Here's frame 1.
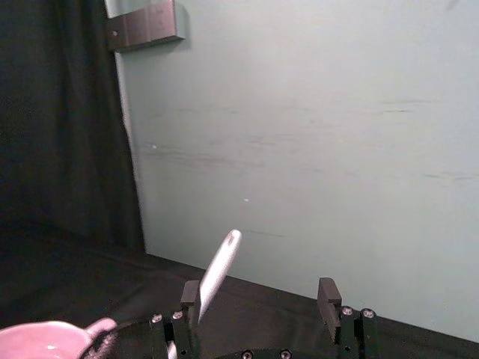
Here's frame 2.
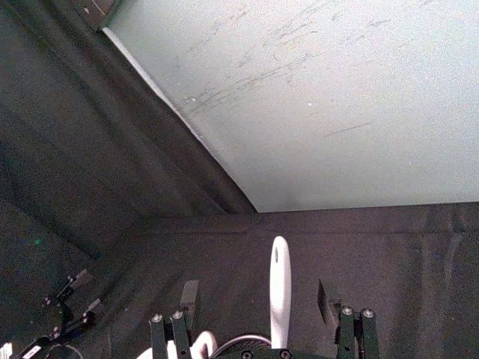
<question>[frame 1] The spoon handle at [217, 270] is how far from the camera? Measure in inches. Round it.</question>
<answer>9 inches</answer>
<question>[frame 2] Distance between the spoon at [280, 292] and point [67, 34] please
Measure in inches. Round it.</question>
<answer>36 inches</answer>
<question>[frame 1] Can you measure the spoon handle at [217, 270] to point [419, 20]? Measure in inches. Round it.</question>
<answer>24 inches</answer>
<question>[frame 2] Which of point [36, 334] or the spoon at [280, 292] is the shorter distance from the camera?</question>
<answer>The spoon at [280, 292]</answer>
